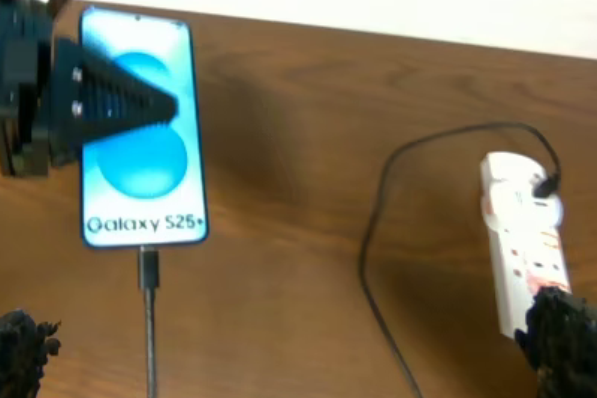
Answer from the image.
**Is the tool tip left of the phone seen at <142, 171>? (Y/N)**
N

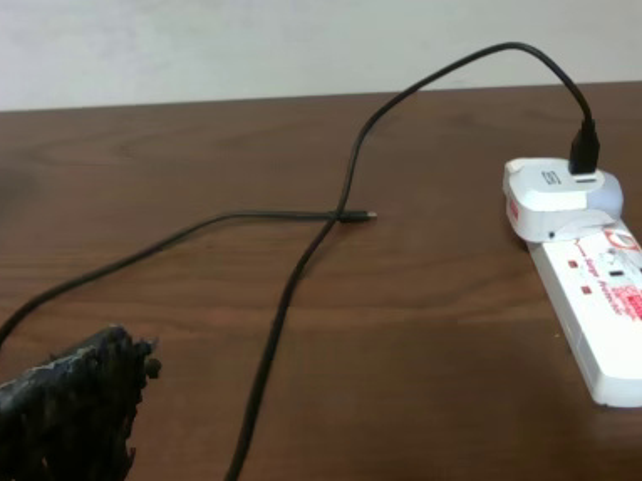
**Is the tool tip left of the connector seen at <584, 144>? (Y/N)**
Y

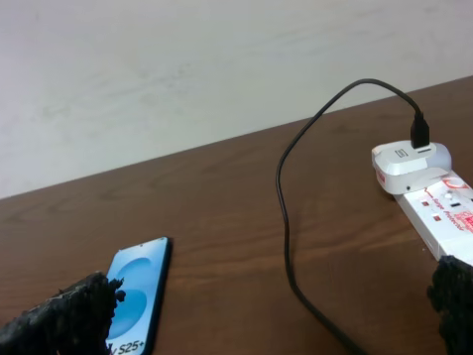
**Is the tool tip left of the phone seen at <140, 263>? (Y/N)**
N

